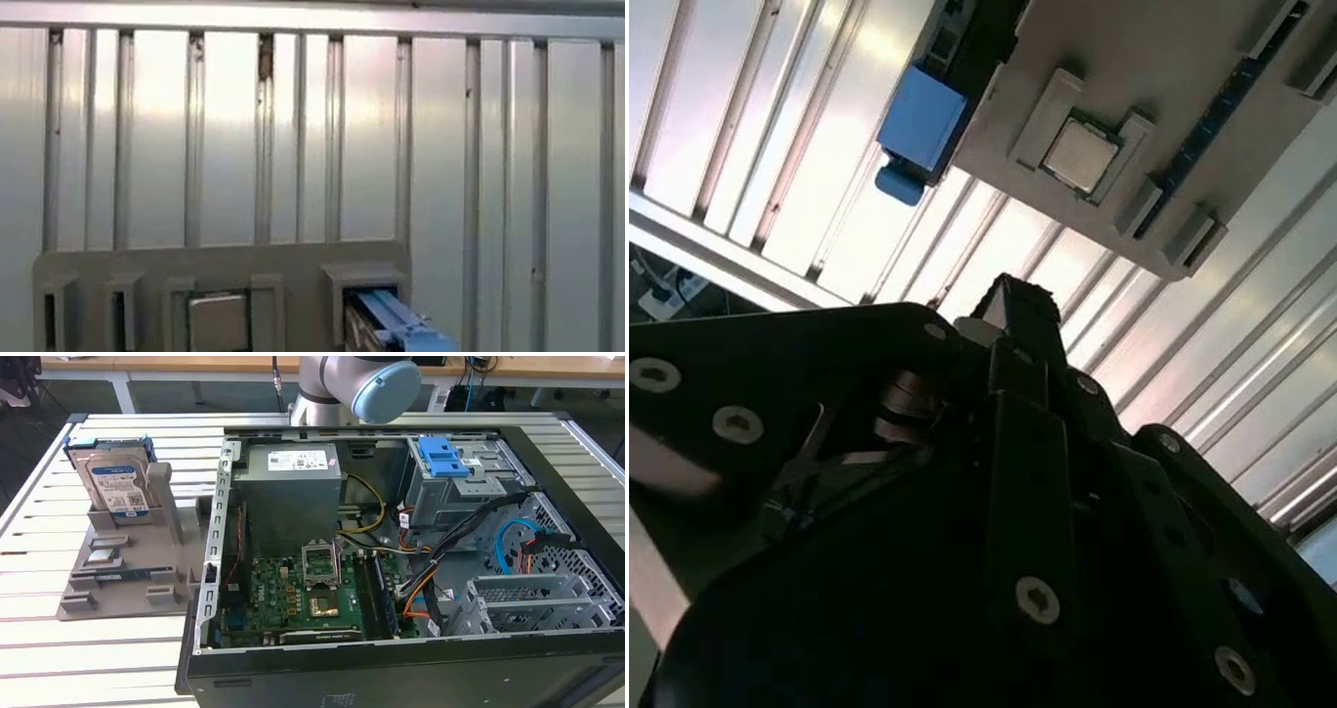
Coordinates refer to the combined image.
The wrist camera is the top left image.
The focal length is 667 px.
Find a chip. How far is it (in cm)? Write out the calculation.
Position in the image: (220, 325)
Edge pixels: (188, 325), (247, 325)
Size in pixels = 247 - 188 = 59 px
Actual size ≈ 3.2 cm
Depth = focal length × actual size / size in pixels = 667 × 3.2 / 59 = 36.2 cm
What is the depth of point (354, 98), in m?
0.381
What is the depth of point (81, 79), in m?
0.376
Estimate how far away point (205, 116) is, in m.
0.377
